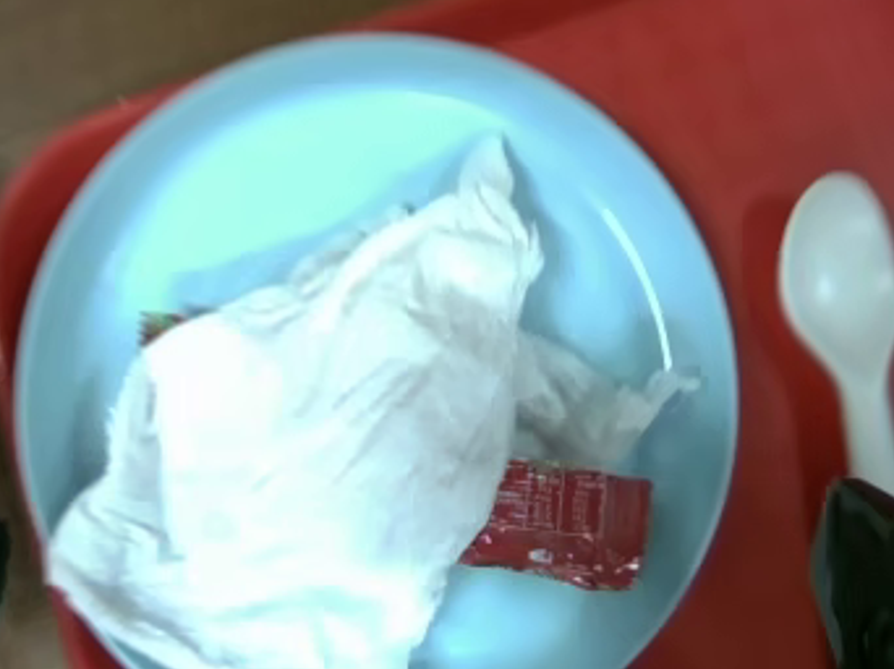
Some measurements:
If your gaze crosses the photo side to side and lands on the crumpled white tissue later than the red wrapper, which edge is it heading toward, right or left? left
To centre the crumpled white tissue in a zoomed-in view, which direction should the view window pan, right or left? left
